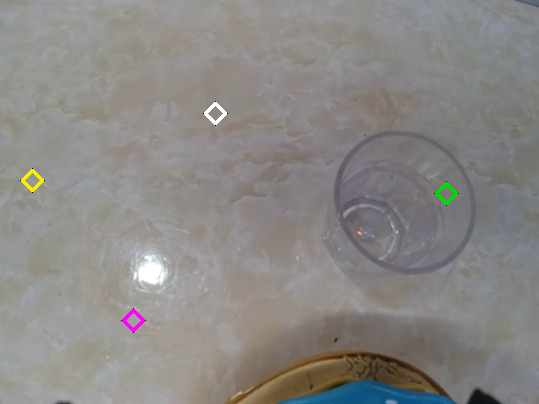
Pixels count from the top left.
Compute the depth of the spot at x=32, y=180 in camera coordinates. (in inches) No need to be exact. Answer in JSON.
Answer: {"estimate_in": 12}
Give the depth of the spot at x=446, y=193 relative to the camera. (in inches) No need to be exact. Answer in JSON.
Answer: {"estimate_in": 10}
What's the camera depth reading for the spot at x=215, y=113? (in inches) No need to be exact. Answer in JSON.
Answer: {"estimate_in": 13}
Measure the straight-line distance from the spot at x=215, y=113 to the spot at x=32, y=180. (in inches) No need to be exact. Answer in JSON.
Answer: {"estimate_in": 6}
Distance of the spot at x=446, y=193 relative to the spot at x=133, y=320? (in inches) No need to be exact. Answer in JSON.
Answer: {"estimate_in": 9}
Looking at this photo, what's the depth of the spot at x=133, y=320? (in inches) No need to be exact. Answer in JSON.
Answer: {"estimate_in": 11}
